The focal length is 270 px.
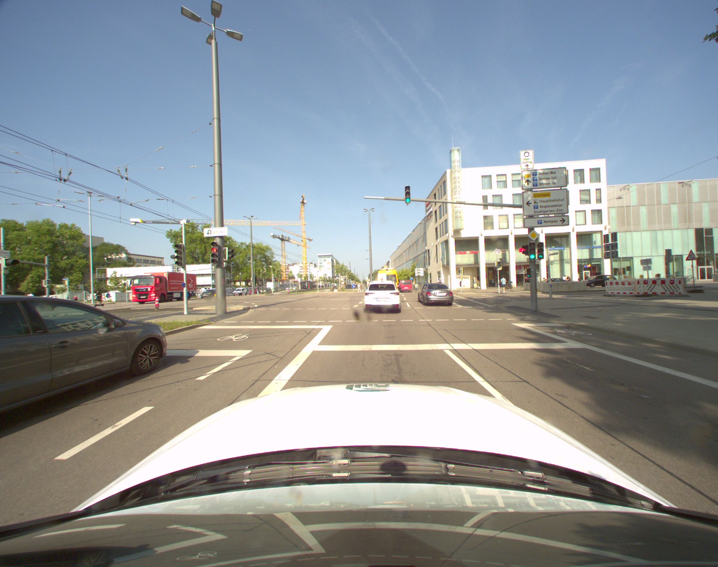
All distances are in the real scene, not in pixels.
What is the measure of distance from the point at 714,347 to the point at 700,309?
7.50m

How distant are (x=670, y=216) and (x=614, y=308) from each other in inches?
2244

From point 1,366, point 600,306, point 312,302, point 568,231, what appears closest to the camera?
point 1,366

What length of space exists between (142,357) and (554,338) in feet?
29.8

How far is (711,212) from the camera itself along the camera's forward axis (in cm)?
4692

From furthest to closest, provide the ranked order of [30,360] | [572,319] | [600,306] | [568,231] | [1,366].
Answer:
[568,231] → [600,306] → [572,319] → [30,360] → [1,366]

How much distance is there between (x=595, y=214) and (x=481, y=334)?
5407 cm

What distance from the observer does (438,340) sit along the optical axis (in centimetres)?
690

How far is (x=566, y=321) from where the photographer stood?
9543mm

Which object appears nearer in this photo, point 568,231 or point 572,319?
point 572,319

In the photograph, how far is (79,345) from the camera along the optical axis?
11.3ft

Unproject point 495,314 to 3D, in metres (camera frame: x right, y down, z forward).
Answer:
(5.79, 1.44, 11.83)

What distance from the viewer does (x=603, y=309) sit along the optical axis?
38.3 feet

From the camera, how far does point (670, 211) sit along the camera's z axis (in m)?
47.5

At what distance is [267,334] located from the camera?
8.12 m

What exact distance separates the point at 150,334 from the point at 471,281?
178 ft

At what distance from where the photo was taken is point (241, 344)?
268 inches

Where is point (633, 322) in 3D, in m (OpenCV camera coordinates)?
(8.55, 1.27, 8.53)

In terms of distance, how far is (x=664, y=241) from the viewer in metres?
47.5

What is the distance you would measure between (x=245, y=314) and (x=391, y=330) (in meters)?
8.35

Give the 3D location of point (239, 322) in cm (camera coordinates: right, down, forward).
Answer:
(-484, 158, 1044)

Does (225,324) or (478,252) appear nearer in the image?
(225,324)

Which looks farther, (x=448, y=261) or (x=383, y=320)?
(x=448, y=261)
